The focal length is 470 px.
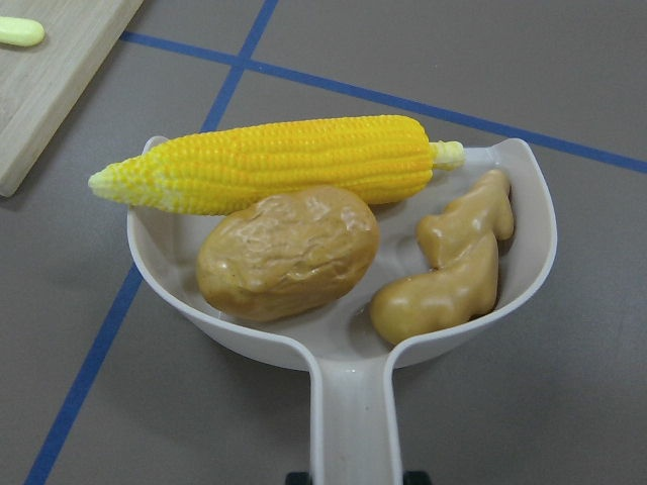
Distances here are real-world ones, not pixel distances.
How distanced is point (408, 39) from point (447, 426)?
0.280 m

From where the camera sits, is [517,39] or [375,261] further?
[517,39]

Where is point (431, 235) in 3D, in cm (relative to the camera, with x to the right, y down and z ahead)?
(5.5, -0.5, 24.3)

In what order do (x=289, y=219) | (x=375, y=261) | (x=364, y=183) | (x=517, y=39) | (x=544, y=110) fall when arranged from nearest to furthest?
(x=289, y=219) → (x=364, y=183) → (x=375, y=261) → (x=544, y=110) → (x=517, y=39)

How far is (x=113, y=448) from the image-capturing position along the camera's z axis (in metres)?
0.242

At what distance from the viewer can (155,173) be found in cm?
21.1

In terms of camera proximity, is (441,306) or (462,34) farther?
(462,34)

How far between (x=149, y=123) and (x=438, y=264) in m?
0.219

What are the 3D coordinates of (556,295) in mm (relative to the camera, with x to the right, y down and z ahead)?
(140, 30, 282)

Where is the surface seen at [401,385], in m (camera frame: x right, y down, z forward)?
(0.043, 0.077, 0.259)

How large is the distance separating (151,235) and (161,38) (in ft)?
0.656

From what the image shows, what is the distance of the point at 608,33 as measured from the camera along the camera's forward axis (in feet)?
1.222

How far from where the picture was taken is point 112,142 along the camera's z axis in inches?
12.51

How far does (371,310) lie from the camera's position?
0.795 ft

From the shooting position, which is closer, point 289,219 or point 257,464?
point 289,219

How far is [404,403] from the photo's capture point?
255 mm

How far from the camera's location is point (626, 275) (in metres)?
0.288

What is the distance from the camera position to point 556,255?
0.962 ft

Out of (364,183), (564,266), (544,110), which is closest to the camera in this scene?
(364,183)

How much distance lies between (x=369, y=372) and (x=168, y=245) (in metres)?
0.129

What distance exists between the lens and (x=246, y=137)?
0.223 metres

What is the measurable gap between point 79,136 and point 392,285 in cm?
23.6

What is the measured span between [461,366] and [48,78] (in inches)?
12.78
